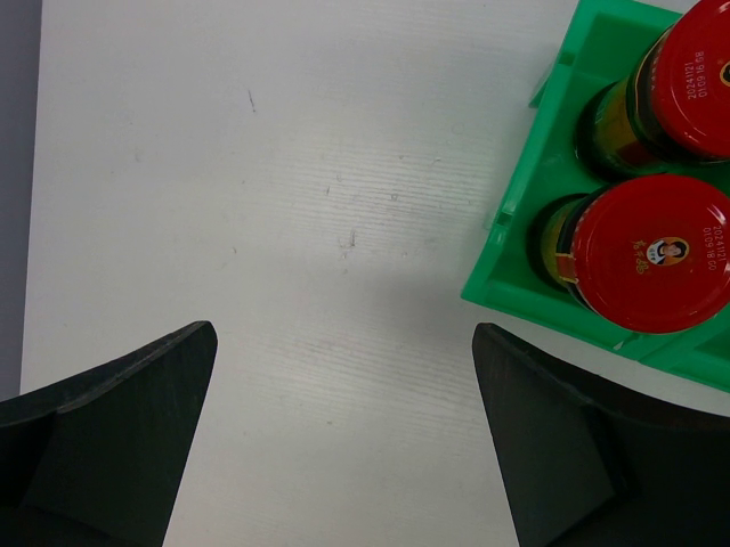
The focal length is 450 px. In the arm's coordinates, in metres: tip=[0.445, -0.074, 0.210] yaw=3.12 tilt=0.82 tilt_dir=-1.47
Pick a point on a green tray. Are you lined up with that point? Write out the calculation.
Green tray: at (609, 34)
Spot straight below the gripper: (386, 284)
Error right in the image: about 0.127 m
Error up in the image: about 0.146 m
Image right, in the arm's axes = (cos(yaw), sin(yaw)) = (cos(3.12), sin(3.12)) = (-1.000, 0.022)
Image up, in the arm's axes = (-sin(yaw), cos(yaw)) = (-0.022, -1.000)
Move = error right * image right + error up * image up = 0.127 * (-1.000, 0.022) + 0.146 * (-0.022, -1.000) = (-0.130, -0.143) m
Target = tip + move = (0.445, -0.074) + (-0.130, -0.143) = (0.315, -0.217) m
Distance to move = sqrt((-0.130)^2 + (-0.143)^2) = 0.193 m
Lined up (within 0.02 m)? 0.193 >= 0.02, so no
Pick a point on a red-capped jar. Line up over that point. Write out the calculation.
Red-capped jar: at (637, 247)
Spot straight below the gripper: (386, 284)
Error right in the image: about 0.113 m
Error up in the image: about 0.028 m
Image right, in the arm's axes = (cos(yaw), sin(yaw)) = (cos(3.12), sin(3.12)) = (-1.000, 0.022)
Image up, in the arm's axes = (-sin(yaw), cos(yaw)) = (-0.022, -1.000)
Move = error right * image right + error up * image up = 0.113 * (-1.000, 0.022) + 0.028 * (-0.022, -1.000) = (-0.114, -0.026) m
Target = tip + move = (0.445, -0.074) + (-0.114, -0.026) = (0.331, -0.100) m
Distance to move = sqrt((-0.114)^2 + (-0.026)^2) = 0.117 m
Lined up before the move (within 0.02 m)? 0.117 >= 0.02, so no
